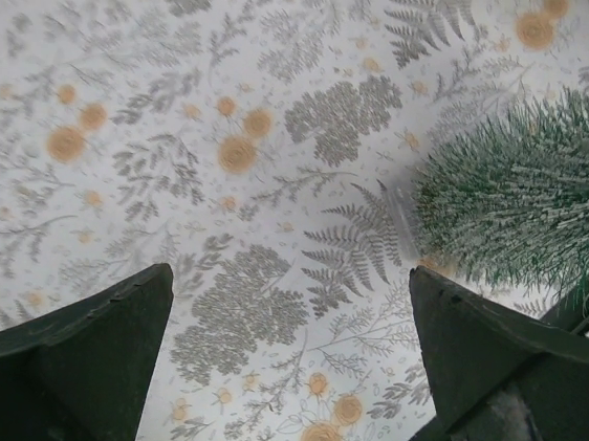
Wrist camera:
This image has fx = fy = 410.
Pixel (125, 329) and pixel (282, 439): which is further from the camera? Tell me briefly.
Between pixel (282, 439) and pixel (125, 329), the one that lies farther from the camera is pixel (282, 439).
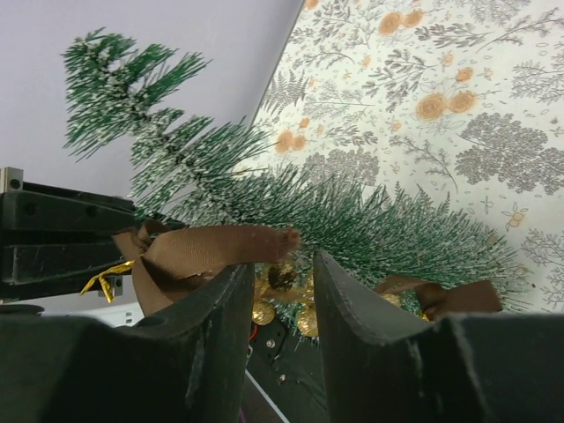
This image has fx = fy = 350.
Pixel (345, 309) and pixel (31, 176): which is further from the camera? Tell me briefly.
Between pixel (31, 176) and pixel (345, 309), the one that lies farther from the camera is pixel (31, 176).
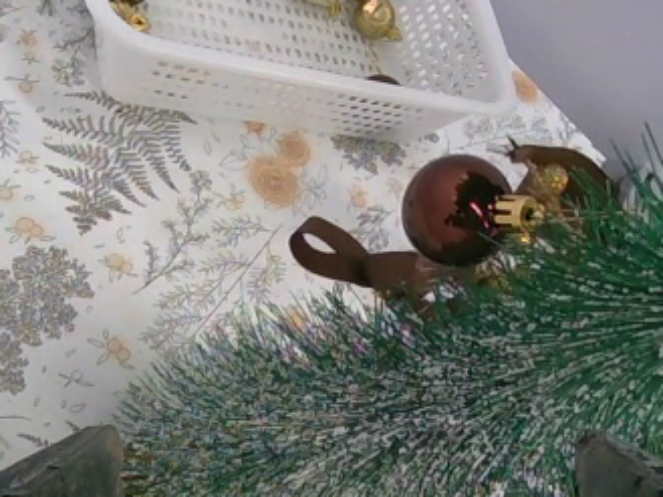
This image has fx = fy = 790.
Pixel (117, 302) and pixel (383, 232): which is further from the camera? Tell me briefly.
Between pixel (383, 232) and pixel (117, 302), the one that lies farther from the camera is pixel (383, 232).
